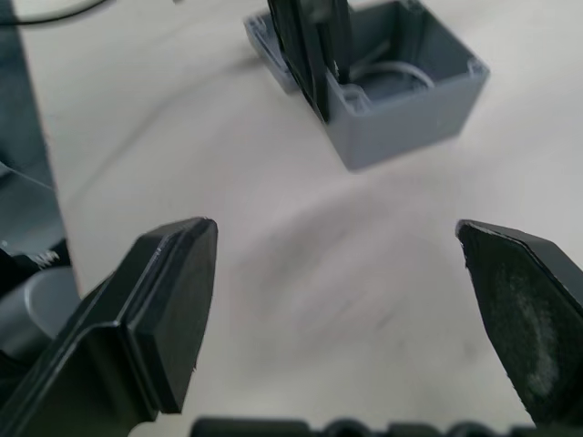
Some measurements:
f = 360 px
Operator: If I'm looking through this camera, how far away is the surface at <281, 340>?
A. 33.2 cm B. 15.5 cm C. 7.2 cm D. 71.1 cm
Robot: B
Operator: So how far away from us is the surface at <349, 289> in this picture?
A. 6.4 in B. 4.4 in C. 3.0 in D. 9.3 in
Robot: A
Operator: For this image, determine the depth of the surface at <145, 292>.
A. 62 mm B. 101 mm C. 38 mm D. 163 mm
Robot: A
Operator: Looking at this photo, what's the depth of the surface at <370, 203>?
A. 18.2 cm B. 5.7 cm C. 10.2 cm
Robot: A
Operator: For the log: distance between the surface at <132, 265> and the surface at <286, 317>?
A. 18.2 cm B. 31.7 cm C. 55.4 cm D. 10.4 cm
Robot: D
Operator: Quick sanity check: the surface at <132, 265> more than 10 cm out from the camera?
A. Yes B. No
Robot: B
